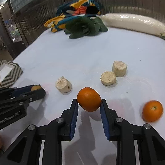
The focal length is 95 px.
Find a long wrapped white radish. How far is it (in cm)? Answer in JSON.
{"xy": [135, 25], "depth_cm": 28.4}
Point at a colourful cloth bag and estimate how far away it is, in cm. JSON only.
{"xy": [74, 10], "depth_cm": 44.6}
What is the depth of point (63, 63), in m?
0.24
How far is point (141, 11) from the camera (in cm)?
37.8
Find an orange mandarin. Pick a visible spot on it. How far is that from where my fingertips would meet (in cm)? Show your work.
Where the fingertips would meet: pixel (88, 104), depth ≈ 12.9 cm
Orange mandarin: pixel (88, 99), depth ≈ 10.4 cm
Forward = object depth − fingertip depth = 10.4 − 12.9 = -2.5 cm
Right of the fingertips ≈ 0.1 cm
Down from the fingertips ≈ -1.3 cm
Distance = √(forward² + right² + down²) = √((-2.5)² + 0.1² + (-1.3)²) = 2.8 cm
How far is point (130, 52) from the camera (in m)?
0.22
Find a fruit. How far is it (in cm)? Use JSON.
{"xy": [36, 87], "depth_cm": 16.6}
